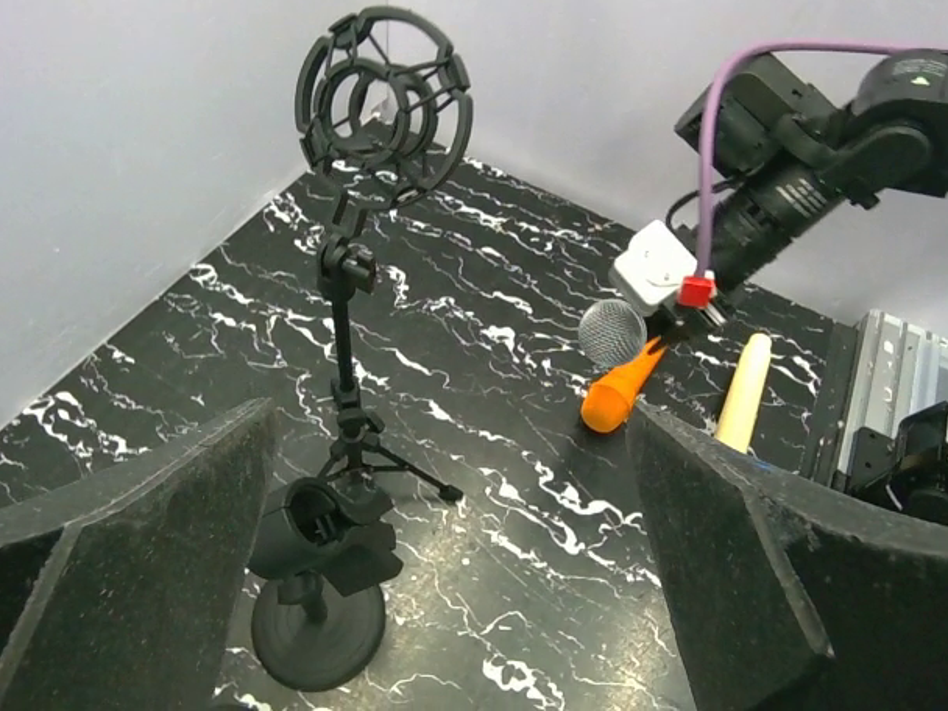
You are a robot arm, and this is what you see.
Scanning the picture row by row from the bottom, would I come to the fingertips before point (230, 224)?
yes
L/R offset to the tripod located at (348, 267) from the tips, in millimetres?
left by 61 mm
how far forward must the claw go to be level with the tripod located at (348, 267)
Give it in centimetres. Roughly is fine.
17 cm
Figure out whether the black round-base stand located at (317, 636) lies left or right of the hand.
left
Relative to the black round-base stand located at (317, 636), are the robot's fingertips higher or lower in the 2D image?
higher
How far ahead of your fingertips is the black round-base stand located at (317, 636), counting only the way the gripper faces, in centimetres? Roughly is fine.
5 cm
